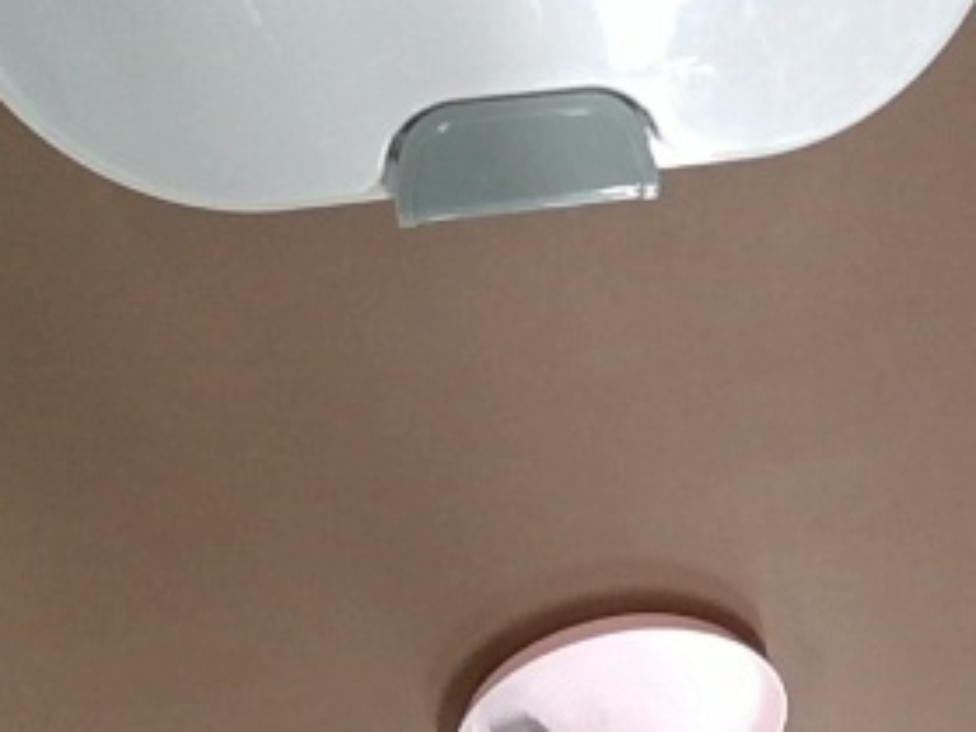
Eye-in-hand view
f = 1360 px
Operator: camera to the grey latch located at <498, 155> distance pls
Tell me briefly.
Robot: The camera is separated from the grey latch located at <498, 155> by 319 millimetres.
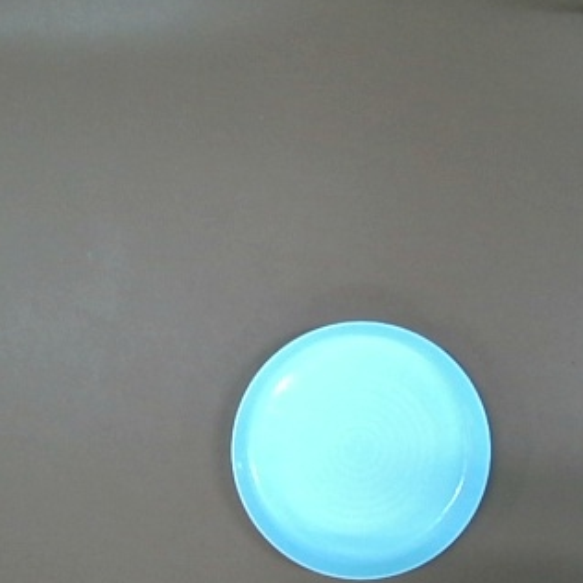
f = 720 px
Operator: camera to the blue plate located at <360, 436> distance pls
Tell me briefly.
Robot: The camera is separated from the blue plate located at <360, 436> by 526 millimetres.
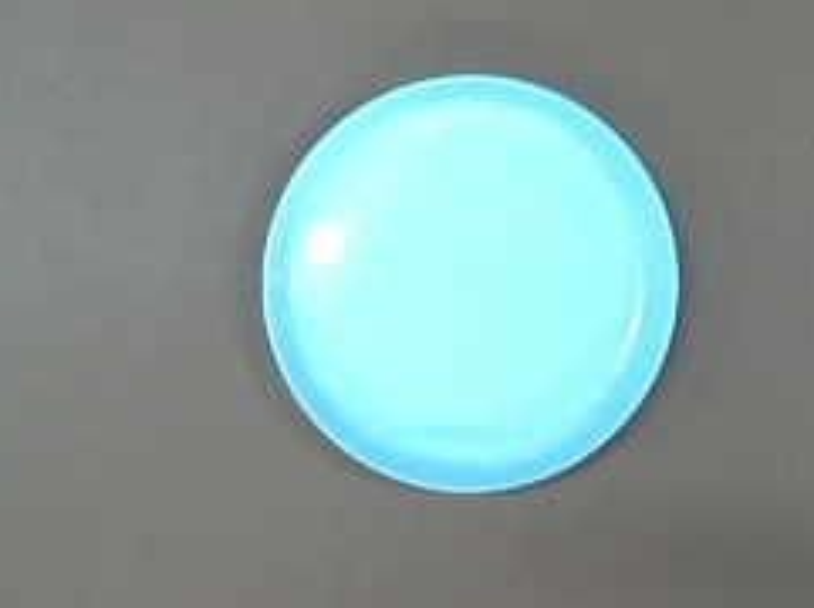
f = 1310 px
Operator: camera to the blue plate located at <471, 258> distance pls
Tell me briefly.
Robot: The camera is separated from the blue plate located at <471, 258> by 597 millimetres.
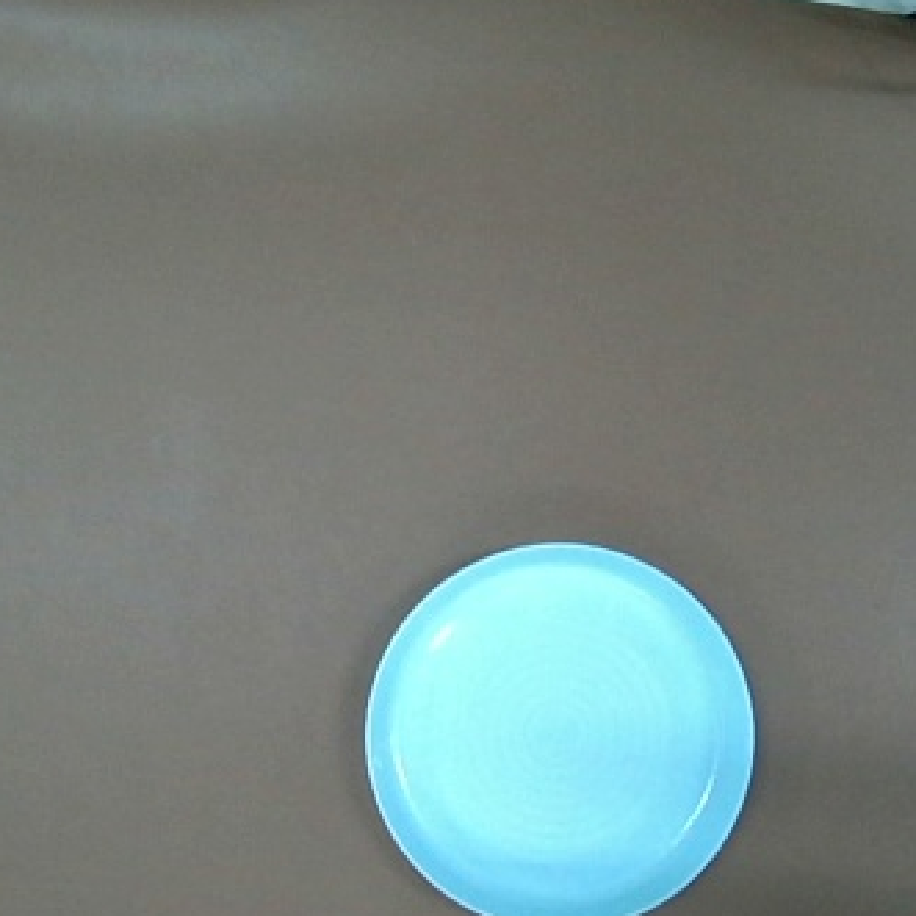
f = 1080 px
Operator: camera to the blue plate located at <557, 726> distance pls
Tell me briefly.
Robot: The camera is separated from the blue plate located at <557, 726> by 527 millimetres.
